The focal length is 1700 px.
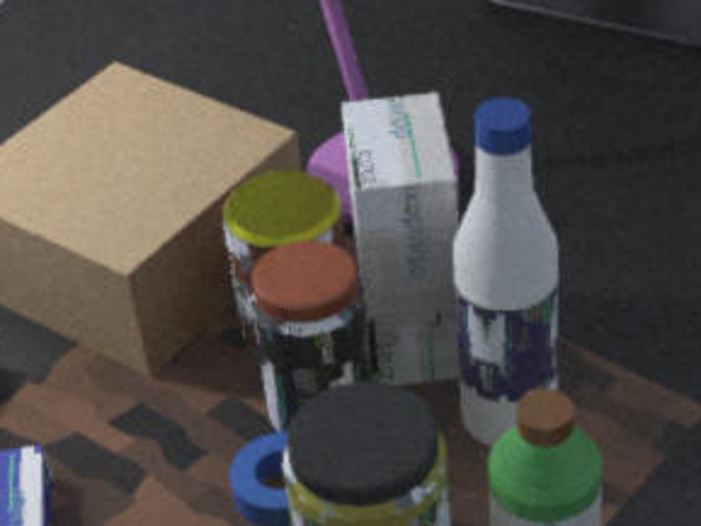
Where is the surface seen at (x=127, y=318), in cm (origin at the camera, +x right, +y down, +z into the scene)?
(-14.1, 3.6, 108.8)

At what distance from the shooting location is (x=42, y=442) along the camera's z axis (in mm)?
1079

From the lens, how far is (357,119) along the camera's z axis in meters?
1.04

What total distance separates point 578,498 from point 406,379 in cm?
22.8

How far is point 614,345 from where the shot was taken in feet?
3.62

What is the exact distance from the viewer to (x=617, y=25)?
1.37 meters

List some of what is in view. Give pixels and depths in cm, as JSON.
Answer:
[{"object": "jar", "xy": [369, 498], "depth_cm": 88.4}, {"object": "box", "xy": [406, 236], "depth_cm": 101.1}]

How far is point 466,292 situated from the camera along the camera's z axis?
0.97 metres

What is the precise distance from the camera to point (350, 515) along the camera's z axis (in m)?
0.89

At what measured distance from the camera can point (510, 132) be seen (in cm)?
90.5

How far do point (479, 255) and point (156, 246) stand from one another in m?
0.23

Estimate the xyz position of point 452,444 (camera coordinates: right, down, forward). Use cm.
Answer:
(6.3, 11.3, 104.9)

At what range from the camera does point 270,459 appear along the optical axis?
103.3 centimetres
